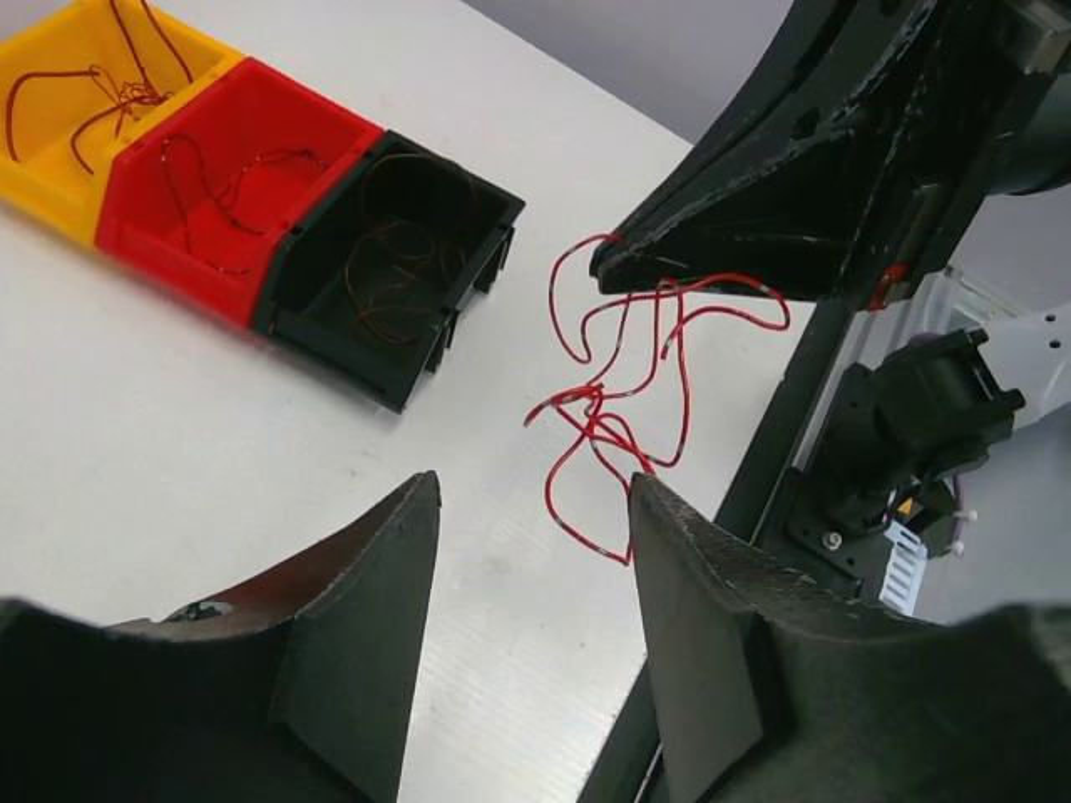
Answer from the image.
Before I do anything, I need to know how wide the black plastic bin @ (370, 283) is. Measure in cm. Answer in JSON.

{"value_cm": 12.1}

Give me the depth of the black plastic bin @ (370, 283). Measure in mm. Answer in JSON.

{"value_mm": 512}

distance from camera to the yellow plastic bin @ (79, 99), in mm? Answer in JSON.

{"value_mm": 497}

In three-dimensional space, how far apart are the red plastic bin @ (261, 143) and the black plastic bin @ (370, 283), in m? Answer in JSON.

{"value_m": 0.147}

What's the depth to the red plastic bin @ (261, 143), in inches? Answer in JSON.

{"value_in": 20.6}

